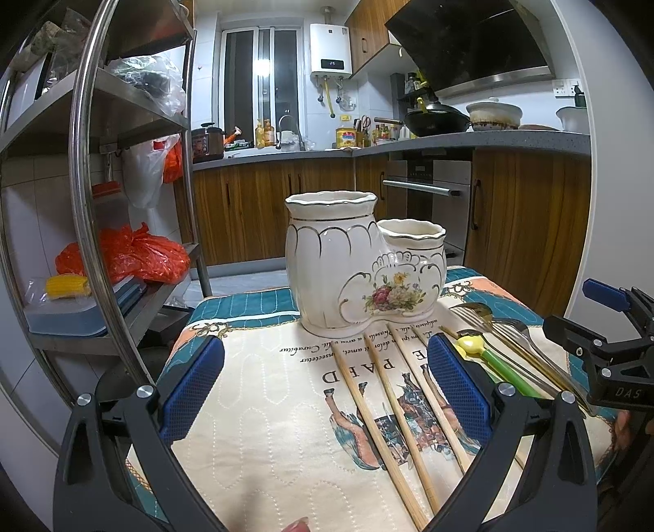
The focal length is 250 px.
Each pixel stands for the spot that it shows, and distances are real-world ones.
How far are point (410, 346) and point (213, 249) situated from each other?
5.207 feet

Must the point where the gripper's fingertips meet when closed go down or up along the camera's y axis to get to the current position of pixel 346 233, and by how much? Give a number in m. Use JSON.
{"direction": "up", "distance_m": 0.063}

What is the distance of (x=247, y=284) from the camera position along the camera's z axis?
154.3cm

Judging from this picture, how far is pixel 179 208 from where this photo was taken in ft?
4.635

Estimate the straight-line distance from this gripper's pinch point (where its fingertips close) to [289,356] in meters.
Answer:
0.101

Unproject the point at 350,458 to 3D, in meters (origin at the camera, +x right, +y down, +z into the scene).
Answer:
(0.017, 0.116, 0.122)

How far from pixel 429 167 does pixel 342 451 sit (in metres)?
0.918

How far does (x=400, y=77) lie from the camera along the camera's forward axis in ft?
5.044

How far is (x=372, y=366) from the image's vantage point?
0.202 meters

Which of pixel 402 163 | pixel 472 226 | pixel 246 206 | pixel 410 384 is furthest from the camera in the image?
pixel 246 206

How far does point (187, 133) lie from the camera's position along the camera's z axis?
0.641m

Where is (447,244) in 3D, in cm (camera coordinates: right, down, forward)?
(42.7, -8.5, 79.2)

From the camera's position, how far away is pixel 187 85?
573 millimetres

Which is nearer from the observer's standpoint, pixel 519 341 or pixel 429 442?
pixel 429 442

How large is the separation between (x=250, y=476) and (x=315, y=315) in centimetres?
15.3

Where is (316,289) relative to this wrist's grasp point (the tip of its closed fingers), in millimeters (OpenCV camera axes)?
(-6, -18, 83)

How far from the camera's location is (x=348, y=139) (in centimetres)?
175.8

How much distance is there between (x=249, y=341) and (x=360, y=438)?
5.71 inches

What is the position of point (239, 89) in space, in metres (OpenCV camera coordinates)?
(-0.755, -1.607, 1.748)

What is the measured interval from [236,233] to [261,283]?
0.367 m

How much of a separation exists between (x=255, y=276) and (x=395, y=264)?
150.3 centimetres

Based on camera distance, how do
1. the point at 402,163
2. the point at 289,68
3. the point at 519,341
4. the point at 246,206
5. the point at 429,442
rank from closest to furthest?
1. the point at 429,442
2. the point at 519,341
3. the point at 402,163
4. the point at 246,206
5. the point at 289,68

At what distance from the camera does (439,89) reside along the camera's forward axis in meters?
1.173

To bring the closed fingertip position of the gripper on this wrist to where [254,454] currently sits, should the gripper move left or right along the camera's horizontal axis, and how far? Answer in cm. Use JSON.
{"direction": "left", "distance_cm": 4.3}

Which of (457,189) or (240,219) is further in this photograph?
(240,219)

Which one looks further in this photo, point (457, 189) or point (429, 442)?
point (457, 189)

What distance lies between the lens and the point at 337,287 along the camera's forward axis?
0.209 m
